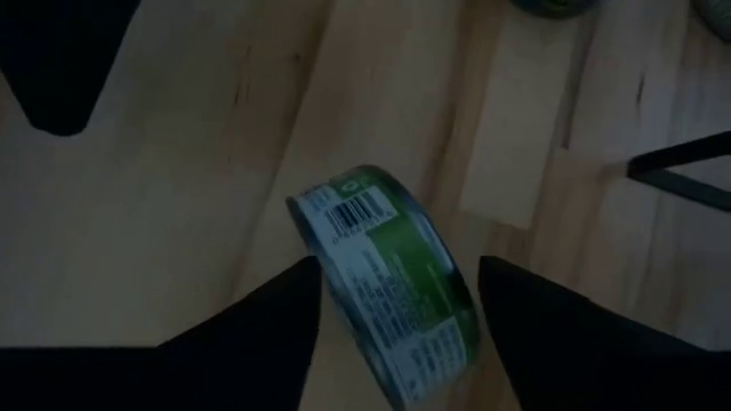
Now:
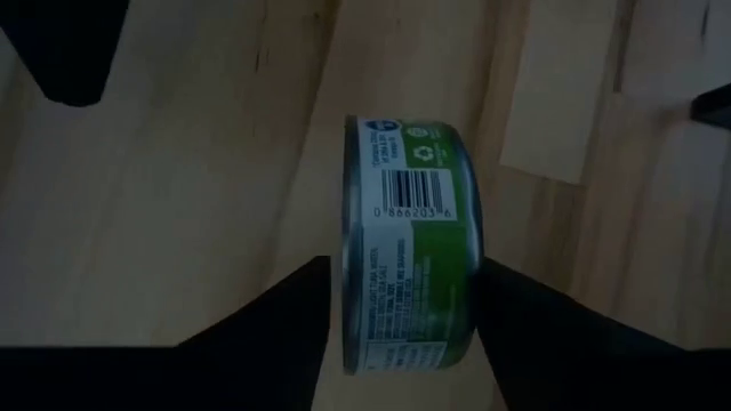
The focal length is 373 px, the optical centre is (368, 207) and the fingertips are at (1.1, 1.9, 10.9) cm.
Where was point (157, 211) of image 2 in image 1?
[133, 227]
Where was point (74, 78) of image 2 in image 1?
[63, 108]
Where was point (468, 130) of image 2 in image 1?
[430, 176]
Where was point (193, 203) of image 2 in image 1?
[169, 221]
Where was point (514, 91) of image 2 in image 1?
[474, 143]
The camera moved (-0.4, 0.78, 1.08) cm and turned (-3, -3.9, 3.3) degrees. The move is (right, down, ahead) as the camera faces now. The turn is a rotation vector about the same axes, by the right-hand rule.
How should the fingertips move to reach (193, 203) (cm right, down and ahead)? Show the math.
Match in image 1: (169, 221)
Lens distortion: small
With the camera's turn undone = (169, 221) rotated by (3, 3.9, -3.3) degrees = (201, 212)
Parallax in y = 212 − 203 = 9 px, too small to triangulate
Depth ≈ 17.0 cm
Right of the camera = (x − centre x) × depth ÷ focal length = (193 − 368) × 17.0 ÷ 373 = -8.0 cm
Down from the camera = (y − centre y) × depth ÷ focal length = (203 − 207) × 17.0 ÷ 373 = -0.2 cm
From the fingertips = (right, down, depth) − fingertips = (-8.0, -0.2, 17.0) − (1.1, 1.9, 10.9) = (-9.1, -2.1, 6.1) cm
Between the fingers? no
